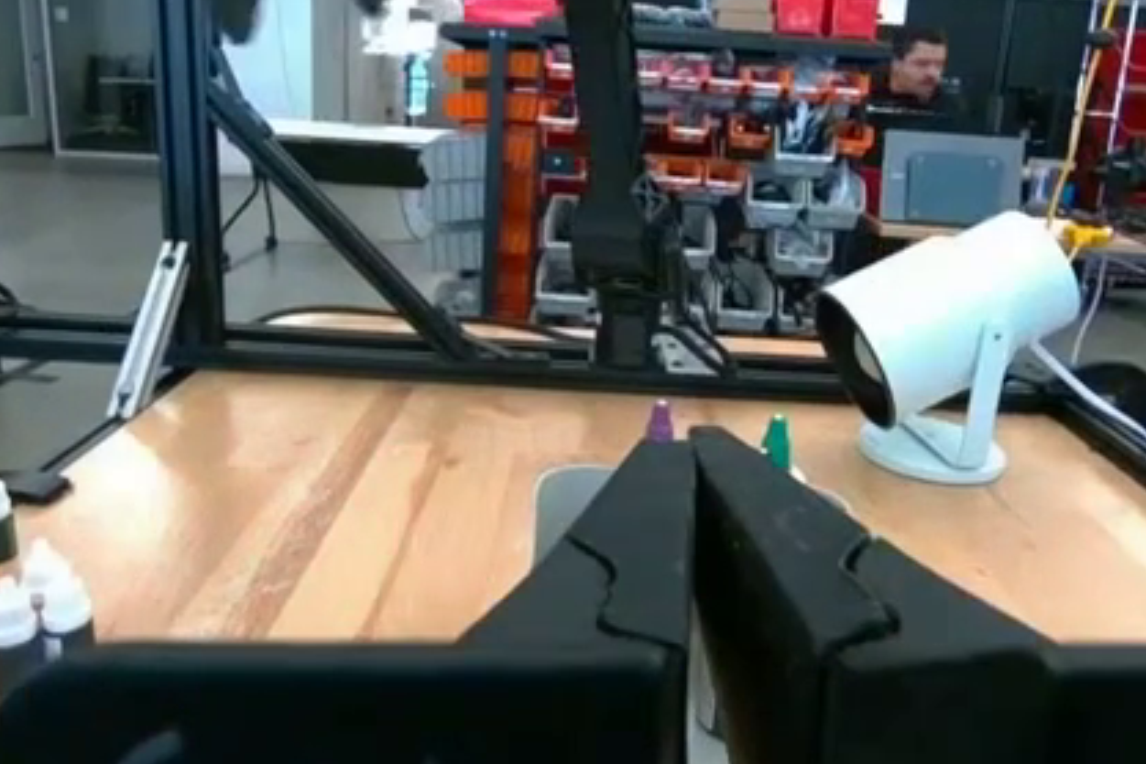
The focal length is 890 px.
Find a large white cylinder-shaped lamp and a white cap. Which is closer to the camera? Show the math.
Large white cylinder-shaped lamp: pixel (930, 317), depth ≈ 58.3 cm
White cap: pixel (12, 627), depth ≈ 35.5 cm
Comparison: 35.5 < 58.3
Closer to the camera: white cap
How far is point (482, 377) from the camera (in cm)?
75.1
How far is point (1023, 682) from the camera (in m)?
0.037
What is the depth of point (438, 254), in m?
2.734
